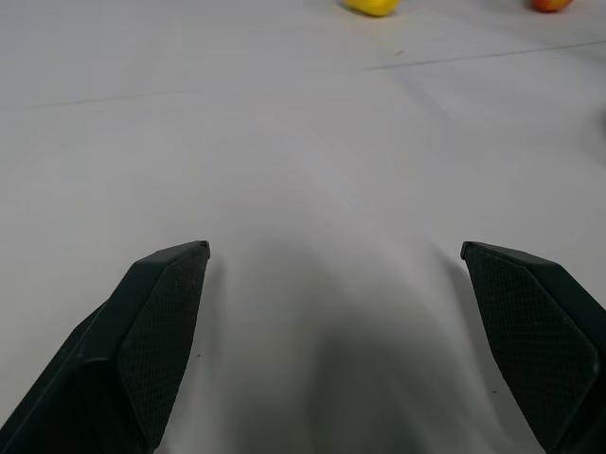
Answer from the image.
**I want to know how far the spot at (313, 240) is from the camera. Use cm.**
13 centimetres

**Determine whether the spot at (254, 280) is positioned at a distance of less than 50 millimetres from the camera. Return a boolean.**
False

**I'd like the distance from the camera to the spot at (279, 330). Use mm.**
110 millimetres

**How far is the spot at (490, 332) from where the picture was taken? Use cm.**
9 centimetres

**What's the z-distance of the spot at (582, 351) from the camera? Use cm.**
6 centimetres

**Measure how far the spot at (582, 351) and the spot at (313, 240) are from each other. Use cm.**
9 centimetres

